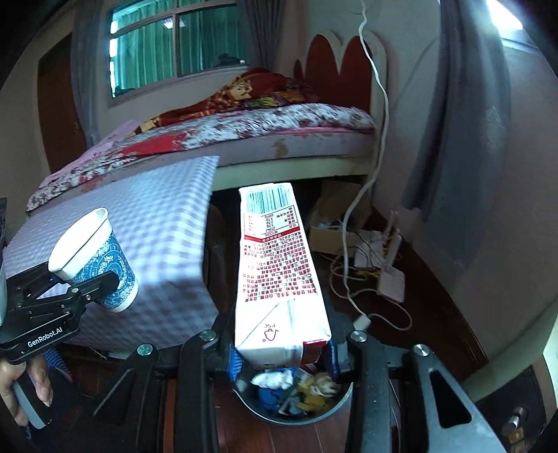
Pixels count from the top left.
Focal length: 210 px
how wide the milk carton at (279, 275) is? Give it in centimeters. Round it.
3 cm.
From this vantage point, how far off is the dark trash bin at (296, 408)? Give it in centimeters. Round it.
37 cm.
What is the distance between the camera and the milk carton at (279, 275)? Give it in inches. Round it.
4 in.
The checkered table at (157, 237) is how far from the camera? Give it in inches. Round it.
12 in.
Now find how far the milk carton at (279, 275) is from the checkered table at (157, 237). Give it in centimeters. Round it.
29 cm.
